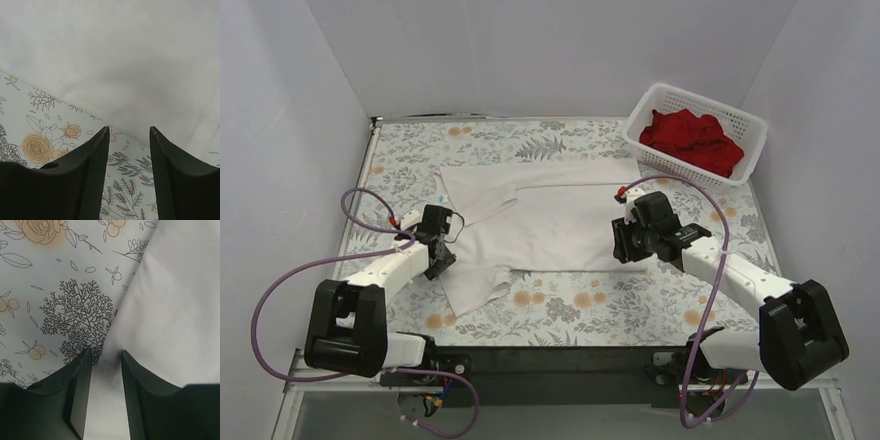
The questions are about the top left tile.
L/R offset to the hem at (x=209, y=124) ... Right by 0.080 metres.
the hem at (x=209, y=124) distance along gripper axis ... 0.027 metres.
